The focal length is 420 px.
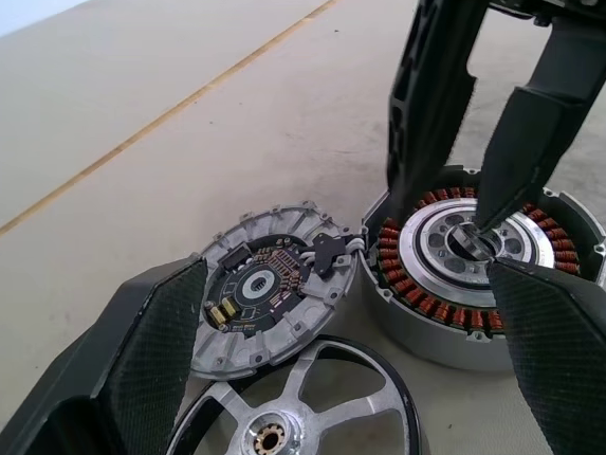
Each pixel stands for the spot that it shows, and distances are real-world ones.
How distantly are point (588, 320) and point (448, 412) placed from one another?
94 millimetres

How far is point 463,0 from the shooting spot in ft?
0.380

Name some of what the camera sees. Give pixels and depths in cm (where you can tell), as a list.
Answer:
- housing (481,265)
- lid (273,288): 16.5 cm
- spoked rotor (280,430): 12.8 cm

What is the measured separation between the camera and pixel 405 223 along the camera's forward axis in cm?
17.8

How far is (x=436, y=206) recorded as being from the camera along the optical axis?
184 mm

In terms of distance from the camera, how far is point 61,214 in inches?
10.49

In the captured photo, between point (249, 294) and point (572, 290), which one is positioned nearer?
point (572, 290)

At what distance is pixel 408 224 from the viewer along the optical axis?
0.583 feet

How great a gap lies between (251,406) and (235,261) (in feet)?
0.196

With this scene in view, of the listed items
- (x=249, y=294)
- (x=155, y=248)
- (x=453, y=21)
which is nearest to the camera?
(x=453, y=21)

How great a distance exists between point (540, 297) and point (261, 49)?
1.251ft

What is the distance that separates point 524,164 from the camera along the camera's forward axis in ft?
0.438

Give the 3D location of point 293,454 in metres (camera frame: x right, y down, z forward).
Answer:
(-0.003, 0.069, 0.123)

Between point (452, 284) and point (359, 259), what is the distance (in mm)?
37

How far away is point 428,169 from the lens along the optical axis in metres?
0.141

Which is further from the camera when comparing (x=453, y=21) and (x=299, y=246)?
(x=299, y=246)

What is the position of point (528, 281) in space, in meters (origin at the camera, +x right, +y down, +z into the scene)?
(0.046, 0.011, 0.084)

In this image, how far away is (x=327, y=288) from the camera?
157 millimetres
